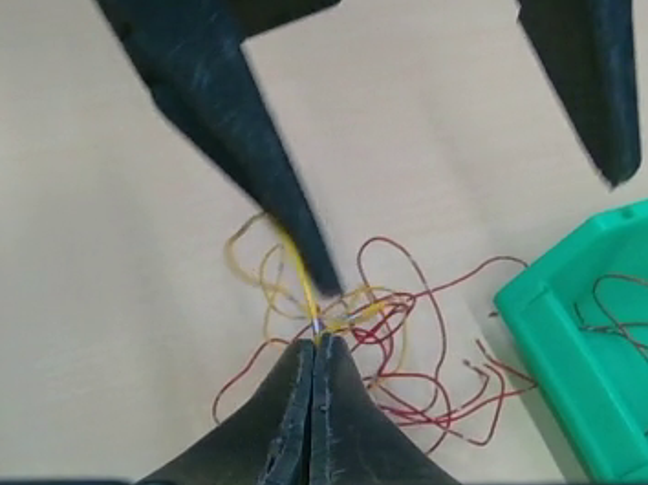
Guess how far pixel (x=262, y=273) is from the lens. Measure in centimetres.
Around 39.6 cm.

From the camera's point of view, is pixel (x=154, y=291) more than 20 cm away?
Yes.

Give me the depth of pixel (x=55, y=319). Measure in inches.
Around 14.7 in.

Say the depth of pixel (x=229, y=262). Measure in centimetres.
Around 39.9 cm.

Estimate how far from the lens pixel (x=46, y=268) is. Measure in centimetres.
Around 39.1 cm.

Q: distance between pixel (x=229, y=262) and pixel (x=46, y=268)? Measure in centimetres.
Around 9.7 cm.

